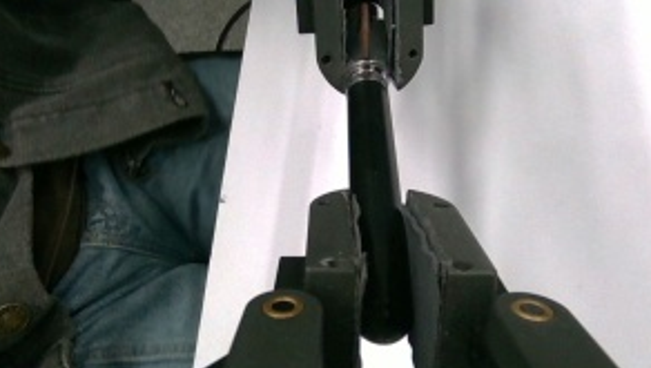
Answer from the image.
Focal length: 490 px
1. depth from camera for point <277, 56>
Somewhere near 247 millimeters.
2. Going by depth from the camera, is point <215, 179> the nearer one relative to point <591, 54>?
No.
3. Give an estimate of the distance between point <277, 56> and point <3, 360>.
204 millimeters
4. Going by depth from the camera, is point <3, 360> the nearer one relative to point <250, 279>?
No.
5. What's the z-distance of point <302, 342> from the camera?
61 millimeters, roughly.
6. Next, the distance between point <215, 179> and point <634, 188>.
About 238 millimeters, straight-line.
7. Tell me how far into the scene point <634, 188> sits, measured from the camera.
I'd say 196 millimeters.
8. Estimate the true distance between point <591, 54> and point <250, 279>.
They're about 187 millimeters apart.
